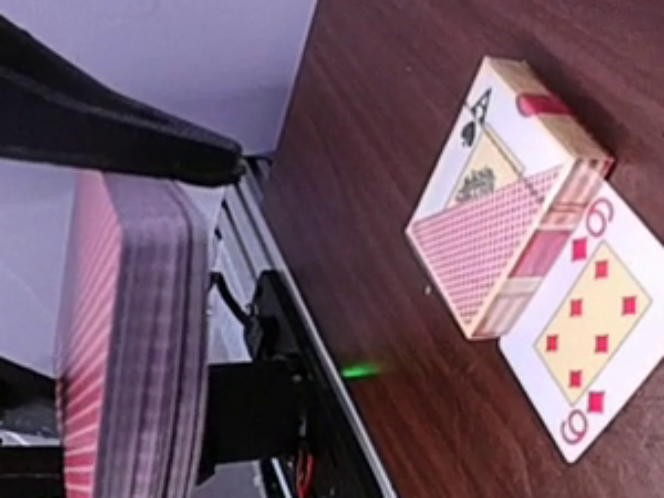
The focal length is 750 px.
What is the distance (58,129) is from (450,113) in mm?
242

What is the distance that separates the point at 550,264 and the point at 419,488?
0.480 ft

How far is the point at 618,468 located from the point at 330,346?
0.228 m

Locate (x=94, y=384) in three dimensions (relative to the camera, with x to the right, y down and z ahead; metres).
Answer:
(-0.036, 0.021, 0.109)

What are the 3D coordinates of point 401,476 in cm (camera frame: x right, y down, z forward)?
(3.7, 11.7, 37.5)

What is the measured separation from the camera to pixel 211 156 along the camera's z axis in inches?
5.23

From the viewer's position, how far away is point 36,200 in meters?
0.564

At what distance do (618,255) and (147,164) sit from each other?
178 mm

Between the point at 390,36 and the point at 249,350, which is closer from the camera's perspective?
the point at 390,36

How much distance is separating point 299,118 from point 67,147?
0.372 m

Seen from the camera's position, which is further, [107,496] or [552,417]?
[552,417]

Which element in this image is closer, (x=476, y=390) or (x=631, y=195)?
(x=631, y=195)

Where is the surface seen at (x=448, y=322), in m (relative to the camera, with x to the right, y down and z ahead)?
(0.053, 0.034, 0.342)

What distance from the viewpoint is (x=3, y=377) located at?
0.567 feet

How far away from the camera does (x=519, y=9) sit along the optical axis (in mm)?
290

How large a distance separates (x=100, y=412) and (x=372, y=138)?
31.4cm

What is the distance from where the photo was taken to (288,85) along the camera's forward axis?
56.2 cm

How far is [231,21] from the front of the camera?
1.678 feet

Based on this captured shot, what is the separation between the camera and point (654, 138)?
0.231 meters

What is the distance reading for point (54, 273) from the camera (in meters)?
0.614

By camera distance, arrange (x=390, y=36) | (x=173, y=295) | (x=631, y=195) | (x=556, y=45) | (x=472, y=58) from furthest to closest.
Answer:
1. (x=390, y=36)
2. (x=472, y=58)
3. (x=556, y=45)
4. (x=631, y=195)
5. (x=173, y=295)

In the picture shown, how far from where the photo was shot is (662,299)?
22.9 centimetres

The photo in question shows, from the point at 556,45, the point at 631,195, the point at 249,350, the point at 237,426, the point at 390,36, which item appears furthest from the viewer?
the point at 249,350
